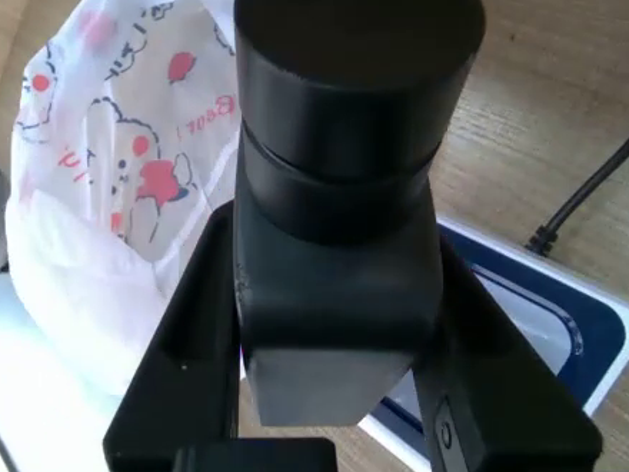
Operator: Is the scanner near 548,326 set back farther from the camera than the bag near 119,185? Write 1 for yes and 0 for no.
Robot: 0
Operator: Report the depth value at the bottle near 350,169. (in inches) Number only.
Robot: 2.6
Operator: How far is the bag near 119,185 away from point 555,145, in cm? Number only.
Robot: 32.5
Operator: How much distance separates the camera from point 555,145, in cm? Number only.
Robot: 23.6
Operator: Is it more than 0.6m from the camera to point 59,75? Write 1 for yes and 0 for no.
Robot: 0
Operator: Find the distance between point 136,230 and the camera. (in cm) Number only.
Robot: 38.2
